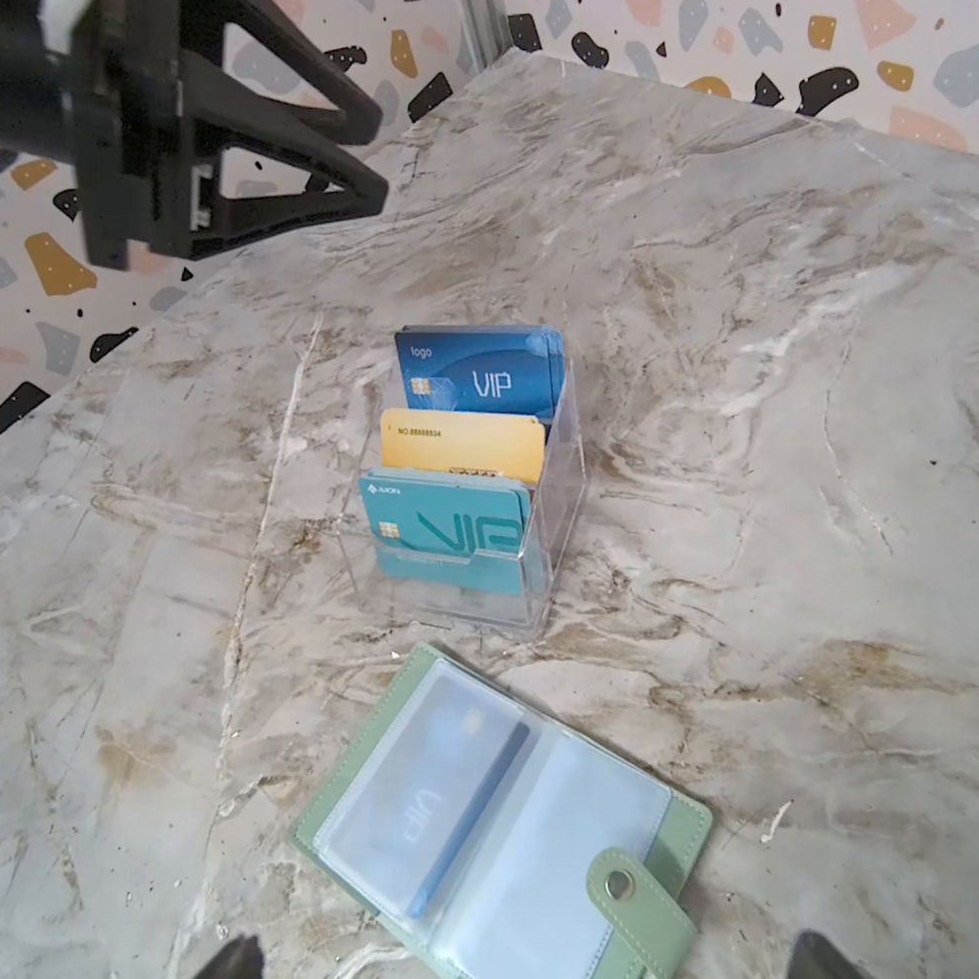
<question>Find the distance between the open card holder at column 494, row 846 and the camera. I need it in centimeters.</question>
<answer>27.2</answer>
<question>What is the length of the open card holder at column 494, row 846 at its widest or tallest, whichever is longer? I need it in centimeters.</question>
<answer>16.5</answer>
